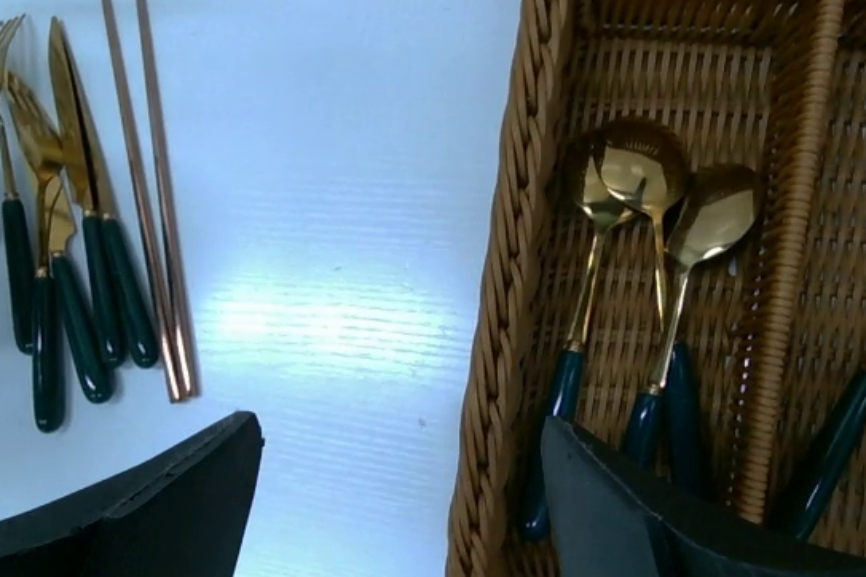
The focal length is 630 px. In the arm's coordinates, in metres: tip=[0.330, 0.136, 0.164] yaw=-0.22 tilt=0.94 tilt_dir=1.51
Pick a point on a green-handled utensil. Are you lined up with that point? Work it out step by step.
Green-handled utensil: at (605, 212)
Going straight down, the gripper lands at: (459, 409)
Gap right in the image ≈ 0.055 m
Gap up in the image ≈ 0.082 m
Image right, in the arm's axes = (cos(yaw), sin(yaw)) = (cos(-0.22), sin(-0.22)) = (0.976, -0.218)
Image up, in the arm's axes = (-sin(yaw), cos(yaw)) = (0.218, 0.976)
Move = gap right × image right + gap up × image up = 0.055 × (0.976, -0.218) + 0.082 × (0.218, 0.976) = (0.072, 0.068) m
Target = tip + move = (0.330, 0.136) + (0.072, 0.068) = (0.402, 0.204) m
Length of the move = √(0.072² + 0.068²) = 0.099 m
Lined up (within 0.02 m)? 0.099 ≥ 0.02, so no
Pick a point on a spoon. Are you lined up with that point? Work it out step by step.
Spoon: at (799, 507)
Going straight down, the gripper lands at: (459, 409)
Gap right in the image ≈ 0.129 m
Gap up in the image ≈ -0.040 m
Image right, in the arm's axes = (cos(yaw), sin(yaw)) = (cos(-0.22), sin(-0.22)) = (0.976, -0.218)
Image up, in the arm's axes = (-sin(yaw), cos(yaw)) = (0.218, 0.976)
Move = gap right × image right + gap up × image up = 0.129 × (0.976, -0.218) + (-0.040) × (0.218, 0.976) = (0.117, -0.067) m
Target = tip + move = (0.330, 0.136) + (0.117, -0.067) = (0.447, 0.069) m
Length of the move = √(0.117² + (-0.067)²) = 0.135 m
Lined up (within 0.02 m)? 0.135 ≥ 0.02, so no
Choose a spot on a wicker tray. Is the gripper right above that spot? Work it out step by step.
Wicker tray: at (739, 58)
Going straight down, the gripper lands at: (459, 409)
Gap right in the image ≈ 0.113 m
Gap up in the image ≈ 0.148 m
Image right, in the arm's axes = (cos(yaw), sin(yaw)) = (cos(-0.22), sin(-0.22)) = (0.976, -0.218)
Image up, in the arm's axes = (-sin(yaw), cos(yaw)) = (0.218, 0.976)
Move = gap right × image right + gap up × image up = 0.113 × (0.976, -0.218) + 0.148 × (0.218, 0.976) = (0.143, 0.120) m
Target = tip + move = (0.330, 0.136) + (0.143, 0.120) = (0.473, 0.256) m
Length of the move = √(0.143² + 0.120²) = 0.187 m
Lined up (within 0.02 m)? 0.187 ≥ 0.02, so no
